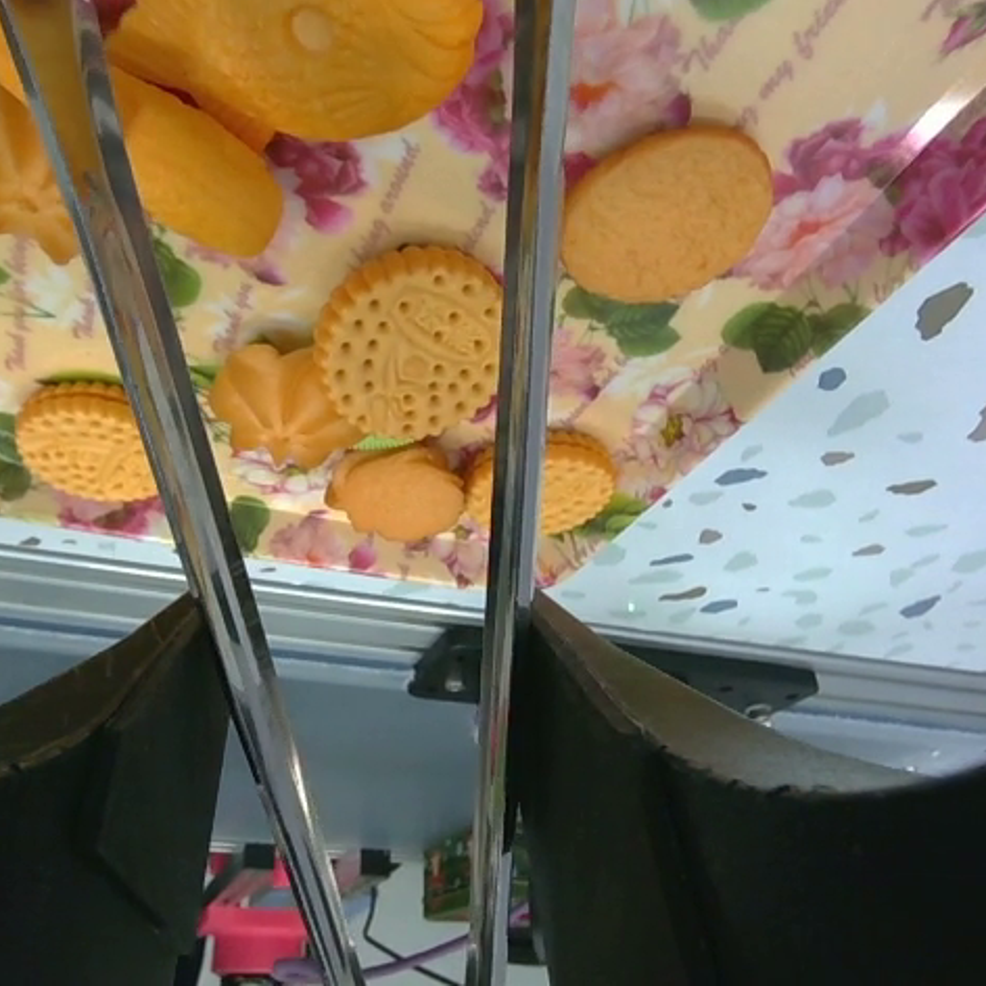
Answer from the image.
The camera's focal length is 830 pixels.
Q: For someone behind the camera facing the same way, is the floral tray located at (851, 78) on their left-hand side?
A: no
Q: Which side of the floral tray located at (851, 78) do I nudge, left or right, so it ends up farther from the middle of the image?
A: left
